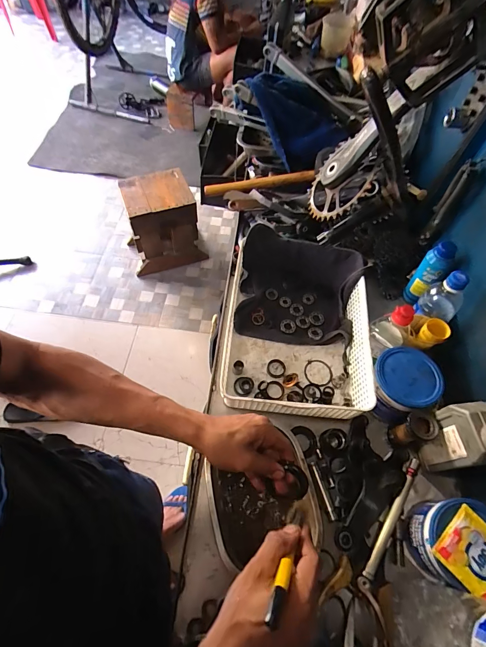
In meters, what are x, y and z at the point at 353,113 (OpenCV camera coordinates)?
(0.276, -0.525, 0.830)

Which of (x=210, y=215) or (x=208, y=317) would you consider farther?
(x=210, y=215)

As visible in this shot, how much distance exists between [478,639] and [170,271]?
1669 mm

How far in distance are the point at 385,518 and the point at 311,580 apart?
0.22m

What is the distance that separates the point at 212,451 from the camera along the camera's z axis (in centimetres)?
40.2

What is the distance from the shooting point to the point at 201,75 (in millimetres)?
2063

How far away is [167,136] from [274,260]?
6.655 ft

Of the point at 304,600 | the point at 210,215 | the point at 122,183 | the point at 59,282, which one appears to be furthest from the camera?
the point at 210,215

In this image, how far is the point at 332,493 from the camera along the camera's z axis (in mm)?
517

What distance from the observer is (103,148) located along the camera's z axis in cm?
201.8

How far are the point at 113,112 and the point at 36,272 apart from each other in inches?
56.25

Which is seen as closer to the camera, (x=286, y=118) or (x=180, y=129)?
(x=286, y=118)

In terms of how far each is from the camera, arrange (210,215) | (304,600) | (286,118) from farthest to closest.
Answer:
(210,215) > (286,118) > (304,600)

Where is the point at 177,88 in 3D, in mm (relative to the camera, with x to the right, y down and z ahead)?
(-425, -1529, 2157)

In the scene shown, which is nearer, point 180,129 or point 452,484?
point 452,484

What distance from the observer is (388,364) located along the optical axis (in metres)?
0.54

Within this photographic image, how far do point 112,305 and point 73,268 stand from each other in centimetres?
33.0

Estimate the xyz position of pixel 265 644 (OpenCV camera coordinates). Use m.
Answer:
(0.020, 0.286, 0.296)

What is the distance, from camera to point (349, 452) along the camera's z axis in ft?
1.80

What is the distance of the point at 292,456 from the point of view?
442 millimetres

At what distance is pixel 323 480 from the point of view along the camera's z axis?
51.8cm

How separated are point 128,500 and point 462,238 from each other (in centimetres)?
72.1

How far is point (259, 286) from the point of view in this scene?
70.3cm
